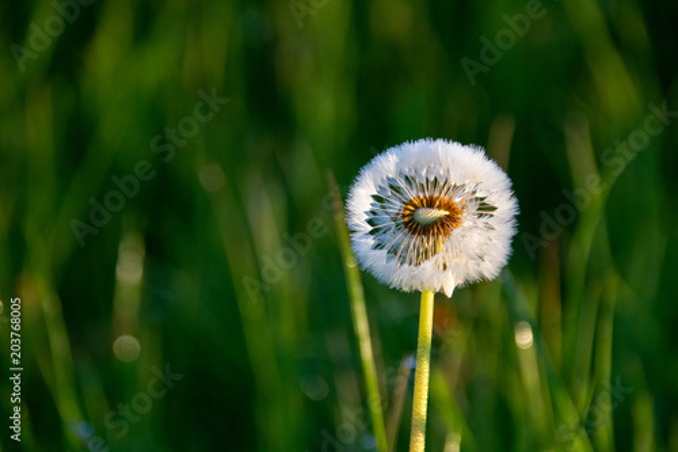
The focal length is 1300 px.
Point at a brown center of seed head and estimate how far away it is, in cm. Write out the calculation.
Position in the image: (431, 216)
Opposite edges: (403, 217), (463, 213)
Span in the image = sqrt((463 - 403)^2 + (217 - 213)^2) = 60 px
Physical span: about 1.6 cm
Depth = focal length * physical span / span in the image = 1300 * 1.6 / 60 = 34.7 cm
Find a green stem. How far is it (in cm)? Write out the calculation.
Position in the image: (422, 373)
Opposite edges: (416, 451), (427, 292)
Span in the image = sqrt((427 - 416)^2 + (451 - 292)^2) = 159 px
Physical span: about 4.0 cm
Depth = focal length * physical span / span in the image = 1300 * 4.0 / 159 = 32.7 cm
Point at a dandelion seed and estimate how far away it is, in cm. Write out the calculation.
Position in the image: (431, 216)
Opposite edges: (347, 219), (515, 213)
Span in the image = sqrt((515 - 347)^2 + (219 - 213)^2) = 168 px
Physical span: about 4.6 cm
Depth = focal length * physical span / span in the image = 1300 * 4.6 / 168 = 35.6 cm
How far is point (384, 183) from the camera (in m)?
0.361
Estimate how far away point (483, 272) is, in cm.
34.9
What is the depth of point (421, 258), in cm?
34.5
